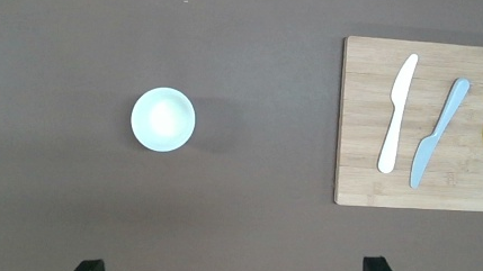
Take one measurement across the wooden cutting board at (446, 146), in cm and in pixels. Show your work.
True size ~ 23.7 cm
Edges: (443, 208), (453, 46)
Apparent size = sqrt((453 - 443)**2 + (208 - 46)**2) = 162 px
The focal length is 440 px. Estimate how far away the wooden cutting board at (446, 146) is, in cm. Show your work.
Distance = focal length * true size / apparent size = 440 * 23.7 / 162 = 64.4 cm
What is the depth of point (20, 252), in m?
0.582
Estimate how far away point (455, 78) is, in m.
0.629
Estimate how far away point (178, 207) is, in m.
0.602
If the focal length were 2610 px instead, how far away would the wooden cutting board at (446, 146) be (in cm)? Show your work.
Distance = focal length * true size / apparent size = 2610 * 23.7 / 162 = 381.8 cm
